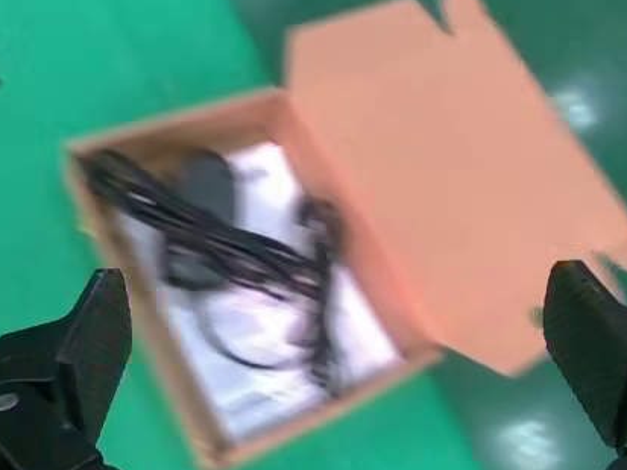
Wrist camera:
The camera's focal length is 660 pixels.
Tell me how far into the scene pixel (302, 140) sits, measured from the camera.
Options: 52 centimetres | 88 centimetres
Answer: 52 centimetres
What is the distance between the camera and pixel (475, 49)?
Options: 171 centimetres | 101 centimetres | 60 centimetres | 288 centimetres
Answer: 60 centimetres
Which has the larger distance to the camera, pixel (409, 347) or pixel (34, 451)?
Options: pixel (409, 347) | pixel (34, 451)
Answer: pixel (409, 347)
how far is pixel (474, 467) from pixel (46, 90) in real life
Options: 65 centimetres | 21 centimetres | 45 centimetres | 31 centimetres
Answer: 45 centimetres
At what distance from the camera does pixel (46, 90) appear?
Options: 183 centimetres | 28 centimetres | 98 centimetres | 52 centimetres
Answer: 52 centimetres
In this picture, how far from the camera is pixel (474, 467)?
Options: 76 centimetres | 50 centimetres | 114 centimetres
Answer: 50 centimetres
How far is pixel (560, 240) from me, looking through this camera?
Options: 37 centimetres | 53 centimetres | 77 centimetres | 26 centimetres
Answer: 53 centimetres
